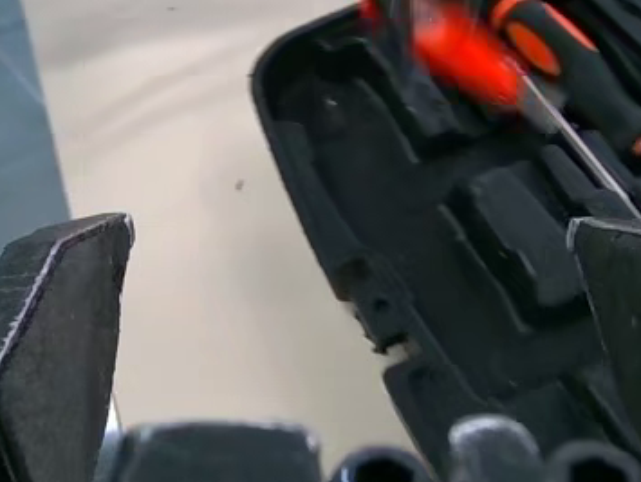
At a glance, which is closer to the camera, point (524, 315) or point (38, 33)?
point (524, 315)

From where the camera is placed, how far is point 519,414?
20.4 cm

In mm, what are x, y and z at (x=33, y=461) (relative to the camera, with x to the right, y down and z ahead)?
(-25, 20, 64)

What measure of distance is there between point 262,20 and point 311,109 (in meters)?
0.07

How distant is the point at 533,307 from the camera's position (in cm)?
22.0

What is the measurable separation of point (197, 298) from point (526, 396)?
11.1 cm

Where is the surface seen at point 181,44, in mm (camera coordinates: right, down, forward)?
(-63, -89, 322)

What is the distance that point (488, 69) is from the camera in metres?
0.25

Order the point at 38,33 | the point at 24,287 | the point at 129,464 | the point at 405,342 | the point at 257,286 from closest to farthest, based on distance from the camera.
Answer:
1. the point at 129,464
2. the point at 24,287
3. the point at 405,342
4. the point at 257,286
5. the point at 38,33

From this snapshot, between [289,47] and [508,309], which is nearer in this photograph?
[508,309]

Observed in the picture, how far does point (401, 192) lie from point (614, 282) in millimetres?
165

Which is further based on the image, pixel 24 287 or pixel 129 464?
pixel 24 287

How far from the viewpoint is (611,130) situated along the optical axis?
24.8 centimetres

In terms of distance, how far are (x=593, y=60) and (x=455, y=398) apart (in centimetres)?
13.9

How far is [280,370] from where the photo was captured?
0.759 feet

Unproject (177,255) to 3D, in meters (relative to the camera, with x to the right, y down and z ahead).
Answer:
(-0.051, 0.005, 0.259)

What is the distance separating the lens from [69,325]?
0.245 feet

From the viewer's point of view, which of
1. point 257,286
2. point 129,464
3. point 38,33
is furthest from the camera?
point 38,33

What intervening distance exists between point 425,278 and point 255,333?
5.8cm

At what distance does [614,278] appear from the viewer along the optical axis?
3.67 inches

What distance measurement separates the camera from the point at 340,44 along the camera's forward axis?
28.0 centimetres

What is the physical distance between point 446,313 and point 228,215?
88mm

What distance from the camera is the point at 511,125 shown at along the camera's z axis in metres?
0.27
